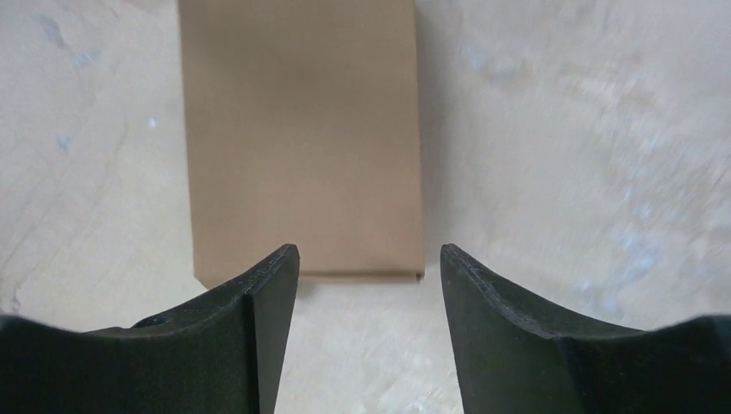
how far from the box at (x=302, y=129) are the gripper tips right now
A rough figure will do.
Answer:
Around 9 centimetres.
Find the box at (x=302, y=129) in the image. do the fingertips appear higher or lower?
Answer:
Lower.
